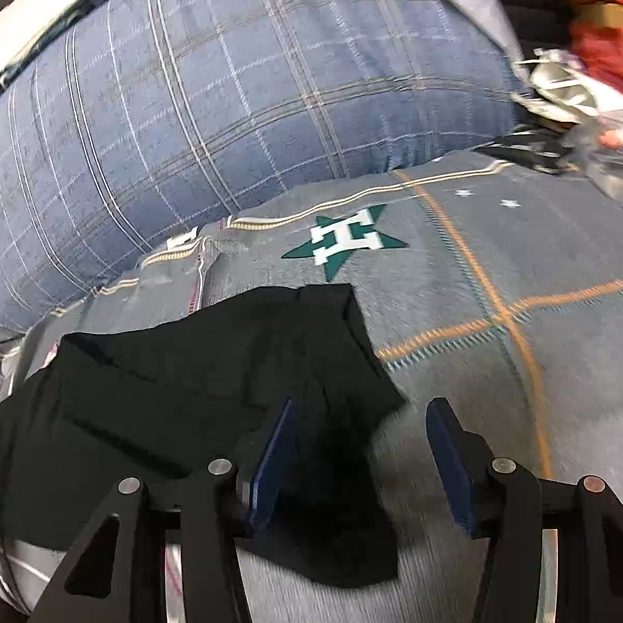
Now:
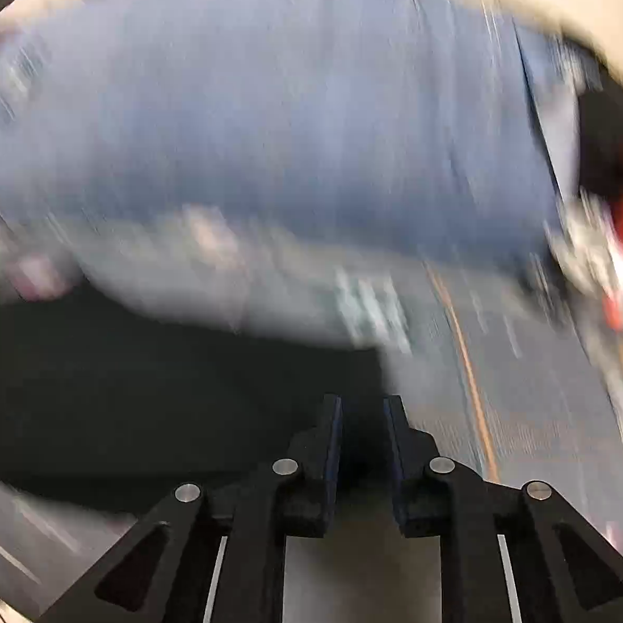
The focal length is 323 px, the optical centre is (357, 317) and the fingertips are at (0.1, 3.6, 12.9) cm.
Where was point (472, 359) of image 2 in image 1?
[467, 238]
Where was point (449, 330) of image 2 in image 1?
[431, 219]
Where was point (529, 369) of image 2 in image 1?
[541, 231]
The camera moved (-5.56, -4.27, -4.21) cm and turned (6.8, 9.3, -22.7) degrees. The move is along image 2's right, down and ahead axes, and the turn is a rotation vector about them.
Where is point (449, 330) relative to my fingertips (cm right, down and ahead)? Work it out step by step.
In image 1: (431, 219)
Lens distortion: small
Without the rotation = (431, 219) rotated by (-6.8, -9.3, 22.7) degrees = (400, 285)
Shift in x = 400 − 449 = -49 px
Pixels from centre = 400 − 357 = 43 px
Depth = (focal length × move right − pixels from centre × move ahead) / shift = (323 × (-5.56) − 43 × (-4.21)) / (-49) = (-1795.88 − (-181.03)) / (-49) = -1614.85 / (-49) = 33.0 cm
Right of the camera ≈ 9.8 cm
Down from the camera ≈ 1.4 cm
From the fingertips = (right, down, depth) − fingertips = (9.8, 1.4, 33.0) − (0.1, 3.6, 12.9) = (9.7, -2.2, 20.1) cm
Between the fingers? no
